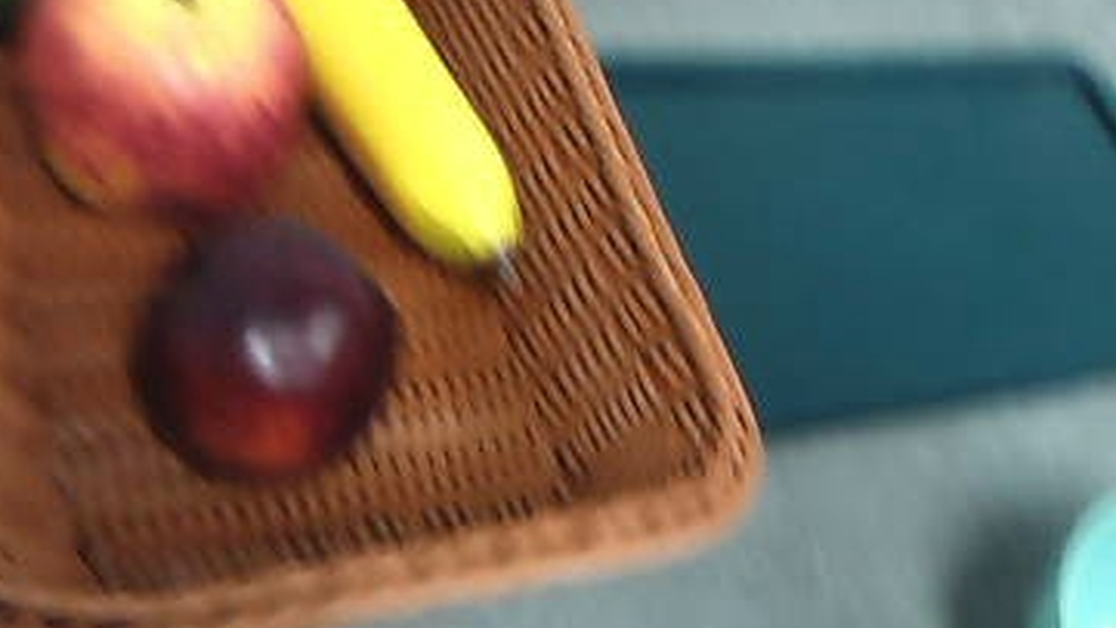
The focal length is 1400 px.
Question: Quick one: the dark maroon plum narrower than 30 mm?
Answer: no

Question: Seen from the wrist camera, is moving the dark maroon plum toward the brown wicker basket at pixel (626, 301) a move to the right or to the left?
Answer: right

Question: i want the brown wicker basket at pixel (626, 301) where the red-orange peach-like fruit at pixel (168, 60) is. how far left/right, up/down and forward/back in camera terms? Report lengths in millimetres. Use signs: + is left and down and forward.
Answer: [+109, -55, -47]

Question: In the image, does the dark maroon plum appear up or down from the red-orange peach-like fruit at pixel (168, 60)?
Answer: down

